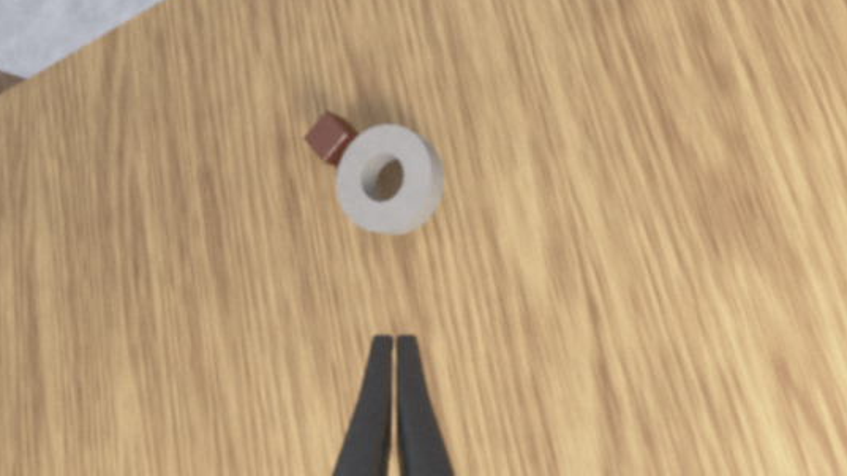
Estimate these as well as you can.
Input: Which direction and how far sideways to align the fingertips with the block? Reply in plain English.
Output: Something like 0.043 m left.
Input: Along the gripper's forward direction, how far do the fingertips have left to the roll of tape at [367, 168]? Reply in plain English.
Output: About 0.283 m, forward only.
Input: Teleop check: in the wrist view, should I jog up or down to line up with the block, and how far? Reply in plain English.
Output: Moving 0.015 m up aligns it.
Input: distance left right from fingers to the roll of tape? Reply in plain English.
Output: 0.019 m left or so.
